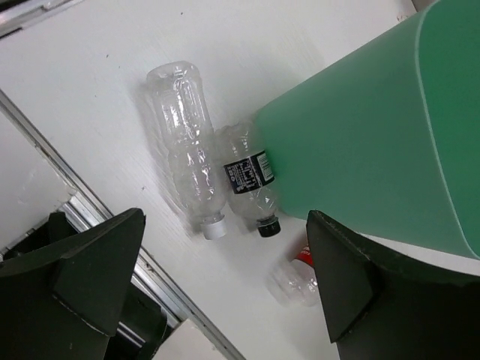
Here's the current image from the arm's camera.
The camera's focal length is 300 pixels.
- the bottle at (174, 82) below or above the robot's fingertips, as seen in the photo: above
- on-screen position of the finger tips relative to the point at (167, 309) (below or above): above
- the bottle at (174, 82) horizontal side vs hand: left
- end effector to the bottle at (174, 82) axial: 213 millimeters
